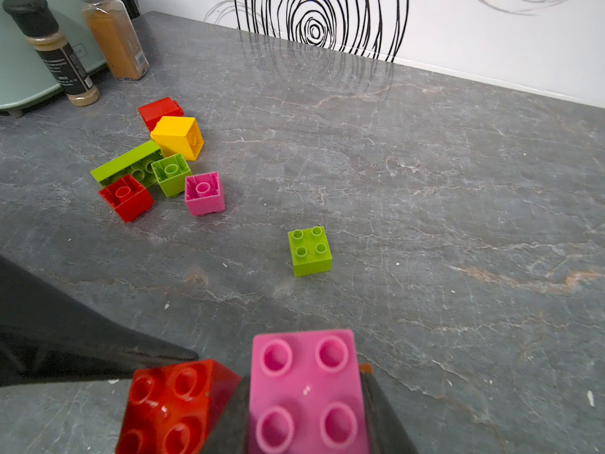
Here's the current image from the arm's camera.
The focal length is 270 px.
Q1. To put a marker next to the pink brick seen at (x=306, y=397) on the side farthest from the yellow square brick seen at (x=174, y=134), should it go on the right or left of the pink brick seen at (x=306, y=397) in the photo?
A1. right

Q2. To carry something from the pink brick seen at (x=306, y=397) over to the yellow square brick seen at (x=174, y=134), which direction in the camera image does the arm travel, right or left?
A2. left

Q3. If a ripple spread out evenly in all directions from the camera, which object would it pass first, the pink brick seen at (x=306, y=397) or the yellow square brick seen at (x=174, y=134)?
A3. the pink brick

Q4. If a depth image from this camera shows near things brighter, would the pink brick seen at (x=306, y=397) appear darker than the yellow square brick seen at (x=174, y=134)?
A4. no

